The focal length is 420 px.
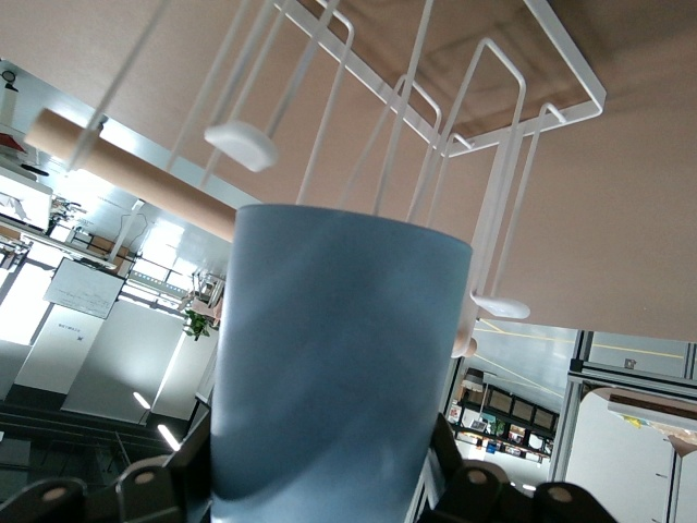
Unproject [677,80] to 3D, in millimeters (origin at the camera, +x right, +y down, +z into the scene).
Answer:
(183, -104, 235)

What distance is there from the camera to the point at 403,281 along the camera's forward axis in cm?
10.4

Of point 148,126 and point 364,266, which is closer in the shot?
point 364,266

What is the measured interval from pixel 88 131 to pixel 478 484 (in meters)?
0.165

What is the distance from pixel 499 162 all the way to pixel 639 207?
152mm

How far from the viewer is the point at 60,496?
0.326 feet

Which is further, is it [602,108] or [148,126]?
[148,126]

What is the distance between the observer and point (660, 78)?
0.781ft

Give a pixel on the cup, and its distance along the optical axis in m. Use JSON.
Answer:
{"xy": [337, 371], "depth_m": 0.103}

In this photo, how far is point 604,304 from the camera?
609 mm

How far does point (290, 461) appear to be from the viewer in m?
0.105

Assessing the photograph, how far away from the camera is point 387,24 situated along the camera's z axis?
0.266 meters

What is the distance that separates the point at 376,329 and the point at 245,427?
4.3 centimetres

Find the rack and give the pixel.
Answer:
(436, 141)

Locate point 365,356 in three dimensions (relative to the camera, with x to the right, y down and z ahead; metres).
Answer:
(0.003, 0.022, 0.104)

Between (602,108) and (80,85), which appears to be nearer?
(602,108)

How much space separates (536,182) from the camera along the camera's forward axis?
37.6cm

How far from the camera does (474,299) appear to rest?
0.217 metres
